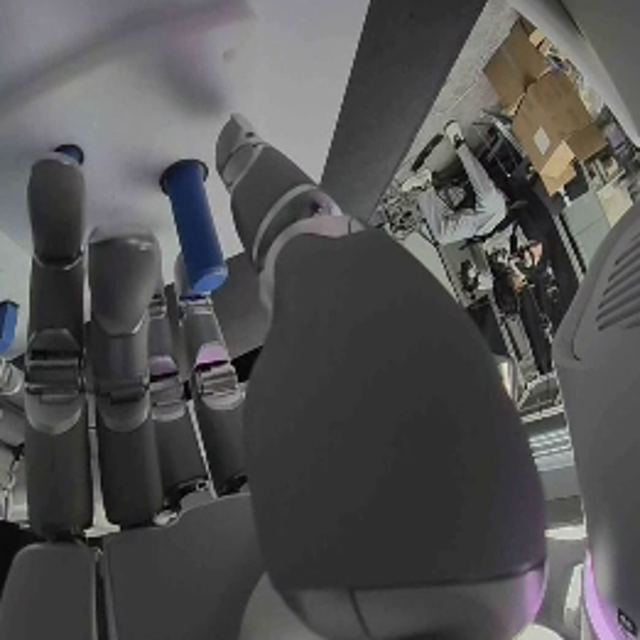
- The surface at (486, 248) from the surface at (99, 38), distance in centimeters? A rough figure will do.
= 277
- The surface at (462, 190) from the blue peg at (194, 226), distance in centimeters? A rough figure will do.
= 255
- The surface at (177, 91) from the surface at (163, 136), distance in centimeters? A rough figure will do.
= 2
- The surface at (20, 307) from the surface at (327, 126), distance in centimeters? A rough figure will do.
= 18
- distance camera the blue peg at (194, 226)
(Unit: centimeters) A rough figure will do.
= 12
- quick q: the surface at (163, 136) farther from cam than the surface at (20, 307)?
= Nope
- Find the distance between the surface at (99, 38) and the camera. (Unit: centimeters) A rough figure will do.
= 7
